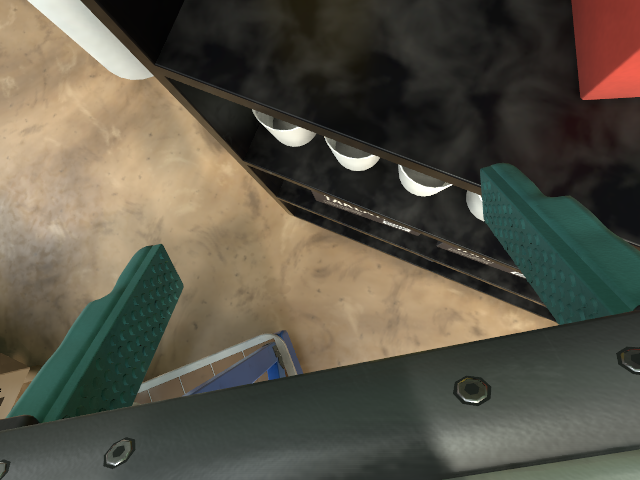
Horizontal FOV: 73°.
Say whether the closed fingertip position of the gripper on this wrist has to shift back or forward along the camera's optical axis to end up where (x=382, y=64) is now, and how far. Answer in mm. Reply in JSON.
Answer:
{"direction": "forward", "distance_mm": 194}

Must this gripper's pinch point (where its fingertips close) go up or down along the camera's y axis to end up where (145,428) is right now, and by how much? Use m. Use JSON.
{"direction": "down", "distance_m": 0.031}

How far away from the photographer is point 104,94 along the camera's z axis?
4.446 ft

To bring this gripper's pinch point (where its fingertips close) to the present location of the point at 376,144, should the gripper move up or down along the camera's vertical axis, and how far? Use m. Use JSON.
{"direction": "up", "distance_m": 0.072}

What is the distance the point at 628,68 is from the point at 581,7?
0.075m

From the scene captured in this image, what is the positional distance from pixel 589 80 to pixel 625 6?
0.175ft

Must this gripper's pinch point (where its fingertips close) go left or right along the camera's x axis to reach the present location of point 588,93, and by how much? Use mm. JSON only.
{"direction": "right", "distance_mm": 196}

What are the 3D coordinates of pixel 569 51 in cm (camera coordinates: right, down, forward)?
(19.2, -14.5, 33.4)

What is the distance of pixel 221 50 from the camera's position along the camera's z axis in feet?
1.181

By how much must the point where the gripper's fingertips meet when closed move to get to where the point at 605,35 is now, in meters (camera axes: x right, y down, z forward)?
(0.192, -0.135, 0.140)

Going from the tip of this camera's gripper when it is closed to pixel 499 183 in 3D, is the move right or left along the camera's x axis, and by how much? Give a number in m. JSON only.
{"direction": "right", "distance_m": 0.053}

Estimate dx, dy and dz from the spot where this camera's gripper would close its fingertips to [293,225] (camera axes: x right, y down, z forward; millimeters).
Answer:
(-77, -39, 1103)

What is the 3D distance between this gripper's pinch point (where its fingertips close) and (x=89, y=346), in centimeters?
7.9

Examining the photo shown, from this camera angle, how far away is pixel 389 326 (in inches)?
47.26

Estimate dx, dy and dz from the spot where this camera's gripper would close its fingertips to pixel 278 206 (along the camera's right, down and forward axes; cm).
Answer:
(-12.1, -9.5, 111.3)

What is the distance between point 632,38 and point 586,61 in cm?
5.4

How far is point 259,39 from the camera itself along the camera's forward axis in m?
0.358

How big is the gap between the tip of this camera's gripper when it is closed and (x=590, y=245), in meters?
0.083

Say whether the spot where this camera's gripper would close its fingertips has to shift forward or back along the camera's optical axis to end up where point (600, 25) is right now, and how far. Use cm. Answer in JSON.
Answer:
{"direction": "forward", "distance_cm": 14.5}

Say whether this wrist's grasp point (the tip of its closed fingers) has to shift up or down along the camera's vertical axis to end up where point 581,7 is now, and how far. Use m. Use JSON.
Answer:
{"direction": "up", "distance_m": 0.169}
